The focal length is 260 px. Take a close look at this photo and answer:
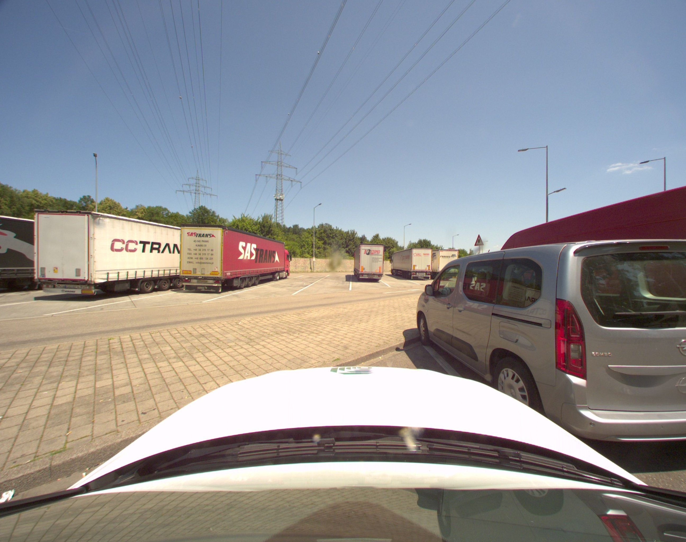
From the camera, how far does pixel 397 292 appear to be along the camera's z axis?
16.5 meters

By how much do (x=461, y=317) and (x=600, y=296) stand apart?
1.50 metres

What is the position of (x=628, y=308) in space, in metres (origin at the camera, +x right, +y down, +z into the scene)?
(2.24, 0.30, 2.04)

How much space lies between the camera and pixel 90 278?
1145 cm

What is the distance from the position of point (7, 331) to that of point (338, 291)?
14232 mm

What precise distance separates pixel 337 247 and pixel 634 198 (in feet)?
178

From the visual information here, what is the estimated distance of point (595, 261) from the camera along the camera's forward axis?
84.3 inches

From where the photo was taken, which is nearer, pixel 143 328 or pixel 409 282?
pixel 143 328

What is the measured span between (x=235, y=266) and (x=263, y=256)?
210 inches

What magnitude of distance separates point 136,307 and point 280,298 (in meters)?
5.93

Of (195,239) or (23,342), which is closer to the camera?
(23,342)

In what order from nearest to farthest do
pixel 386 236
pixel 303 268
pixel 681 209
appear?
pixel 681 209, pixel 303 268, pixel 386 236

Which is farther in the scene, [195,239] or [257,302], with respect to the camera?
[195,239]

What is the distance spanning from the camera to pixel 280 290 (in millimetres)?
17319

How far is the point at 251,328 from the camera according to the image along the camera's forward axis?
6039mm

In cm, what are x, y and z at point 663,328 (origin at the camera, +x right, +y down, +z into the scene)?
(243, 45, 197)

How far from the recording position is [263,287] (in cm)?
1999

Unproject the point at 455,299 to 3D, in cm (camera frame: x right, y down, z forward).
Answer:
(158, 43, 376)

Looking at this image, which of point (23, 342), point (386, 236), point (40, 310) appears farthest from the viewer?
point (386, 236)

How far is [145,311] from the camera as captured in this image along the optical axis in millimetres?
9475

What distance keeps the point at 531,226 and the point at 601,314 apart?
461 cm

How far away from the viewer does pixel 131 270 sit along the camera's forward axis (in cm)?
1347

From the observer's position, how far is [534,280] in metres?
2.27
